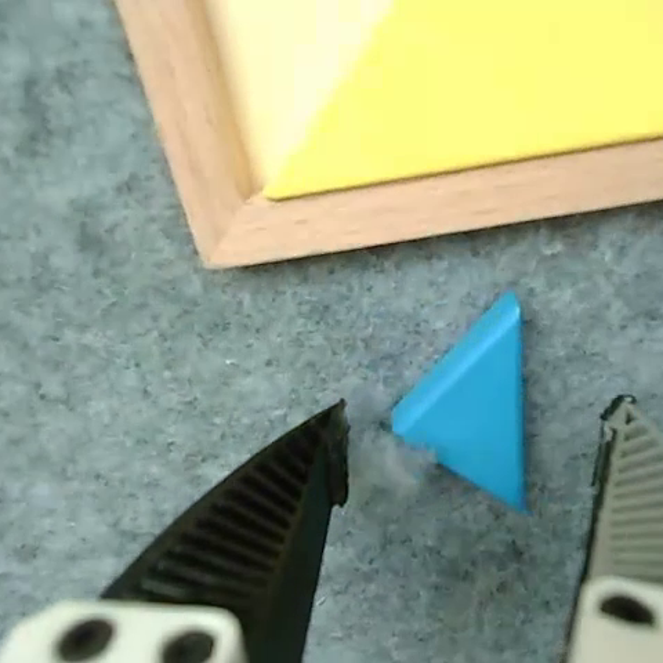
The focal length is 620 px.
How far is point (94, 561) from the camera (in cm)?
14.5
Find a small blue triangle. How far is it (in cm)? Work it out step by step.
Pixel: (473, 401)
Edge pixels: (398, 402), (523, 400)
Size in pixels = √((523 - 398)² + (402 - 400)²) = 125 px
True size ≈ 2.4 cm
Distance from the camera = focal length × true size / size in pixels = 620 × 2.4 / 125 = 11.9 cm
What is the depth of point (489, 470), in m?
0.12
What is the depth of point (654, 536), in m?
0.09
